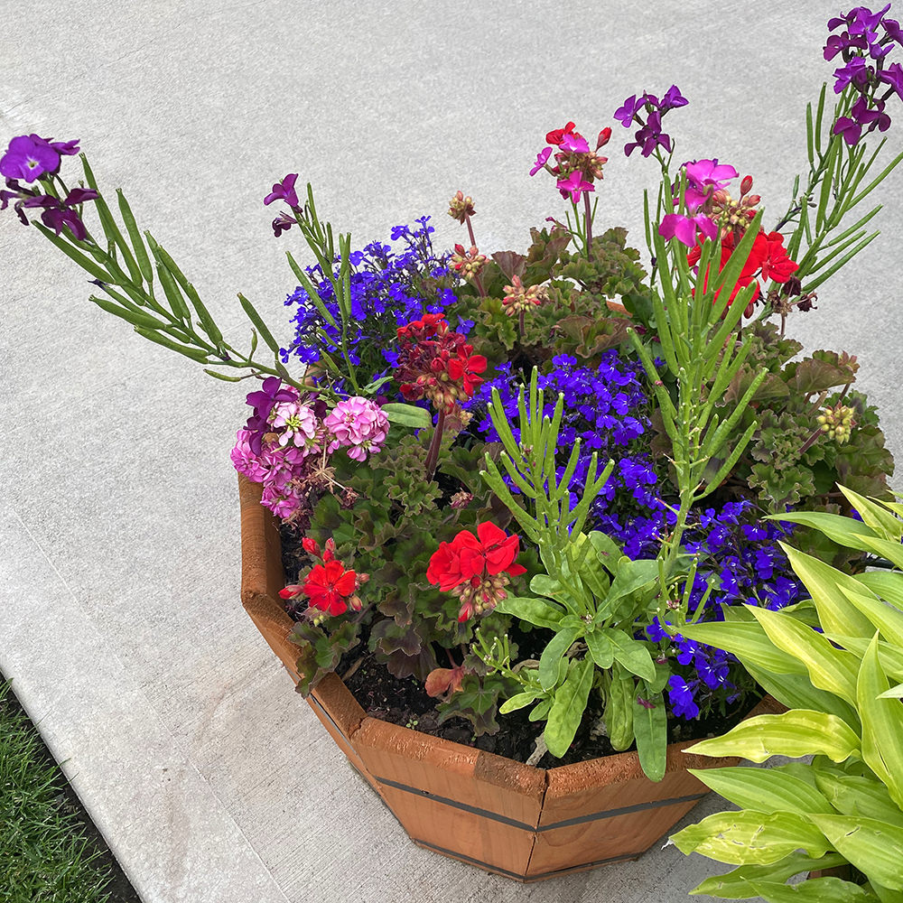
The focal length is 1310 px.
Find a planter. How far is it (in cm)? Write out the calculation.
Position in the image: (479, 779)
Edges: (244, 603), (637, 856)
Span in pixels = sqrt((637 - 244)^2 + (856 - 603)^2) = 467 px
Real span ≈ 35.4 cm
Depth = focal length * real span / span in pixels = 1310 * 35.4 / 467 = 99.3 cm
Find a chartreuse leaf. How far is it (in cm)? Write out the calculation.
Position in the image: (786, 738)
Edges: (684, 750), (856, 736)
Span in pixels = sqrt((856 - 684)^2 + (750 - 736)^2) = 173 px
Real span ≈ 11.2 cm
Depth = focal length * real span / span in pixels = 1310 * 11.2 / 173 = 84.8 cm
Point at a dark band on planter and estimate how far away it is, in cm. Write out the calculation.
Position in the image: (541, 827)
Edges: (373, 778), (701, 797)
Span in pixels = sqrt((701 - 373)^2 + (797 - 778)^2) = 329 px
Real span ≈ 24.7 cm
Depth = focal length * real span / span in pixels = 1310 * 24.7 / 329 = 98.3 cm
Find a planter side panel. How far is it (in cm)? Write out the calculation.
Position in the image: (455, 795)
Edges: (356, 736), (533, 841)
Span in pixels = sqrt((533 - 356)^2 + (841 - 736)^2) = 206 px
Real span ≈ 15.4 cm
Depth = focal length * real span / span in pixels = 1310 * 15.4 / 206 = 97.9 cm
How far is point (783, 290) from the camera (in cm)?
101.9
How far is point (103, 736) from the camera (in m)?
1.277
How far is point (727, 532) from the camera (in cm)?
96.1
